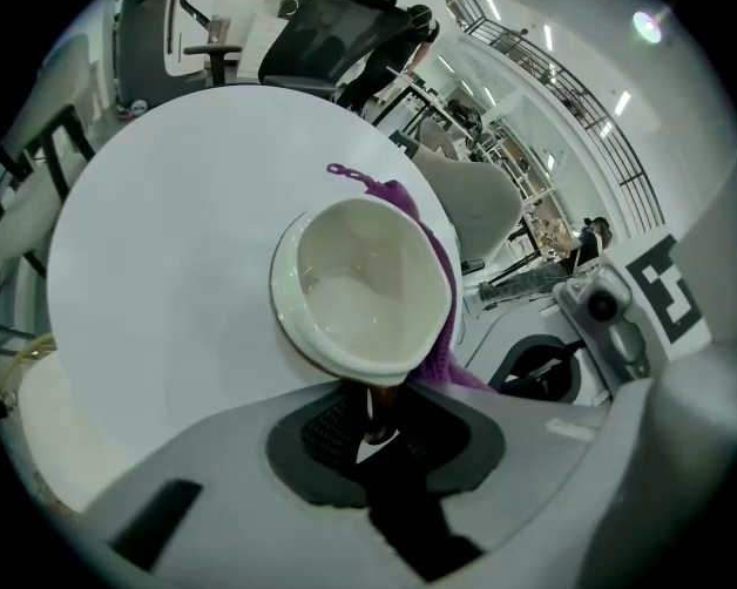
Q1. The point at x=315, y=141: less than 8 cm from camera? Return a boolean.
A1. false

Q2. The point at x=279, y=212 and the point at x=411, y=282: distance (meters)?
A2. Around 0.134 m.

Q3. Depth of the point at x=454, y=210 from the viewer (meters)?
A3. Approximately 0.583 m.

